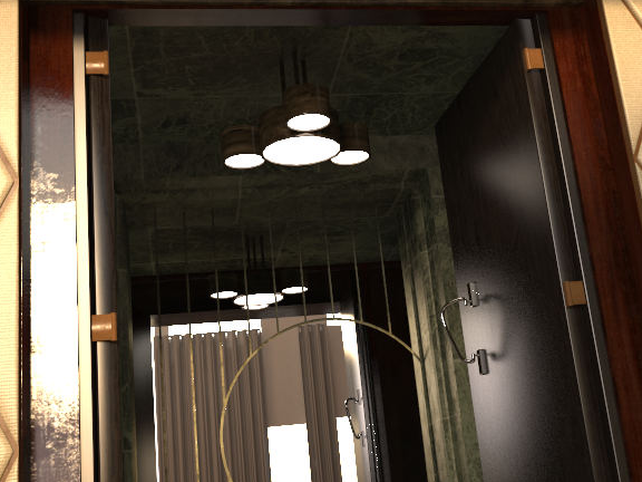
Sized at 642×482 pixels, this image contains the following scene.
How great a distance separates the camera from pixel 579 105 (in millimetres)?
2663

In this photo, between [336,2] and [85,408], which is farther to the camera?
[336,2]

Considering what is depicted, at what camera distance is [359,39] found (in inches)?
131

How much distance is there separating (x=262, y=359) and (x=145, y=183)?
863 mm

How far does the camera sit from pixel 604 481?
7.91 feet

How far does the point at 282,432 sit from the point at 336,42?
5.37ft

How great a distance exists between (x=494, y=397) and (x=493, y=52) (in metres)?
1.05

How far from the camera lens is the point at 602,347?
2485mm

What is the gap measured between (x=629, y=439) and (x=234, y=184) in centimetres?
216

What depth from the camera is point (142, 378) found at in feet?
13.4

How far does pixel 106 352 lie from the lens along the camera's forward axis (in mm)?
2354

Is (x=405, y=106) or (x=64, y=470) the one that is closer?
(x=64, y=470)

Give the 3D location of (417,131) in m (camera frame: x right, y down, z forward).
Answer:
(0.41, -0.46, 4.15)

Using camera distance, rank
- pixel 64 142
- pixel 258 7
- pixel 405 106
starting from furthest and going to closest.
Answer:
pixel 405 106 > pixel 258 7 > pixel 64 142

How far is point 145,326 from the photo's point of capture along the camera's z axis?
13.6 feet

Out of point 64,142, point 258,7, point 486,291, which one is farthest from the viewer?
point 486,291

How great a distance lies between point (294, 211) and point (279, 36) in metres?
1.23

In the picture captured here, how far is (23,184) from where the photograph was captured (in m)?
2.34

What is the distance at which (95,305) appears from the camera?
7.81 feet

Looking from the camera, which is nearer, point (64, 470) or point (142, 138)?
point (64, 470)

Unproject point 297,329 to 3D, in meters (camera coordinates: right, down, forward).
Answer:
(-0.10, 0.37, 4.21)

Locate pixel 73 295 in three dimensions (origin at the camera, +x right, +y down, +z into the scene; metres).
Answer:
(-0.56, 0.12, 2.34)

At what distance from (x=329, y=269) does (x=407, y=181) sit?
0.51 m
